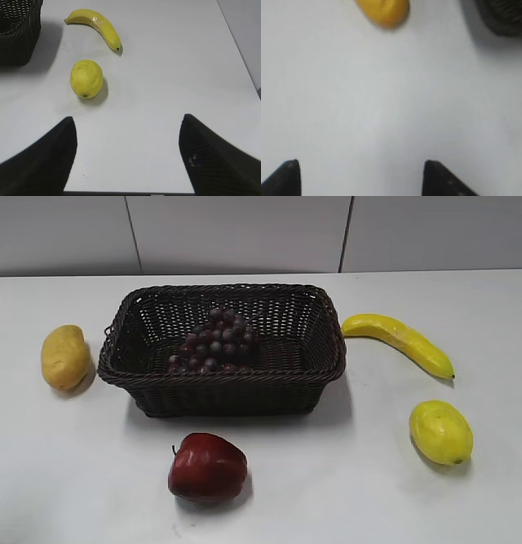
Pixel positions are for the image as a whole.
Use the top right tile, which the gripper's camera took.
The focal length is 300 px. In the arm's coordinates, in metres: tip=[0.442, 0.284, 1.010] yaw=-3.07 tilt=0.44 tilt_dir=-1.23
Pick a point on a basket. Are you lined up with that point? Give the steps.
Basket: at (502, 5)
Going straight down, the gripper lands at: (382, 138)
Error right in the image ≈ 0.120 m
Error up in the image ≈ 0.136 m
Image right, in the arm's axes = (cos(yaw), sin(yaw)) = (cos(-3.07), sin(-3.07)) = (-0.997, -0.072)
Image up, in the arm's axes = (-sin(yaw), cos(yaw)) = (0.072, -0.997)
Move = error right × image right + error up × image up = 0.120 × (-0.997, -0.072) + 0.136 × (0.072, -0.997) = (-0.110, -0.144) m
Target = tip + move = (0.442, 0.284) + (-0.110, -0.144) = (0.332, 0.140) m
Distance to move = √((-0.110)² + (-0.144)²) = 0.181 m
Lined up (within 0.02 m)? 0.181 ≥ 0.02, so no
